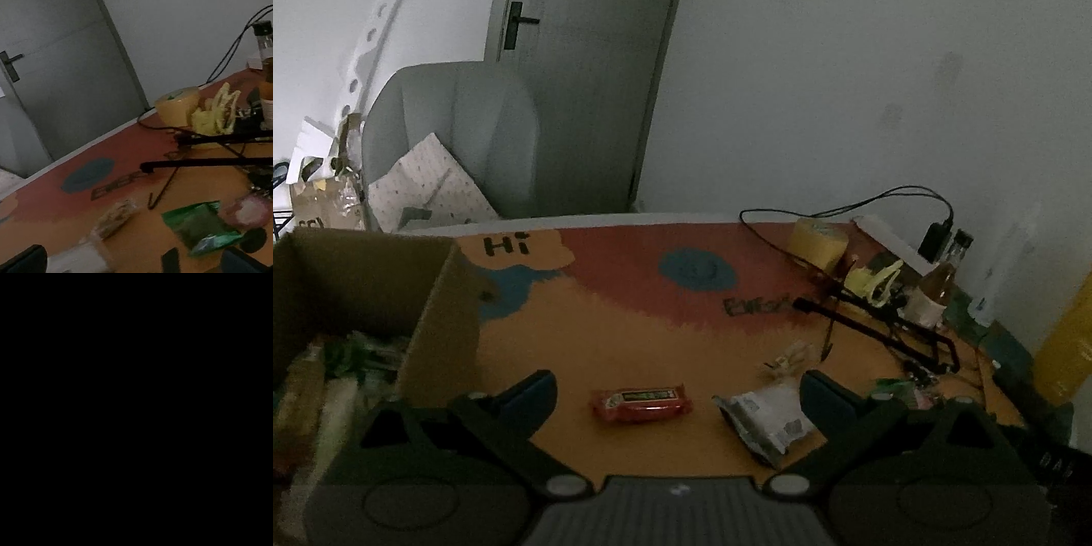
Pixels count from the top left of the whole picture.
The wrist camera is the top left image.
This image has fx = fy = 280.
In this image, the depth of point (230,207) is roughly 261 mm.
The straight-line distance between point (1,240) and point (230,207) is 330 mm.
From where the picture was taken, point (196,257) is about 223 mm away.
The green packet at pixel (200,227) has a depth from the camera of 217 mm.
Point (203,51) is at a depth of 1065 mm.
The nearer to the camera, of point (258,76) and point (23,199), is point (23,199).
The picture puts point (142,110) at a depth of 2131 mm.
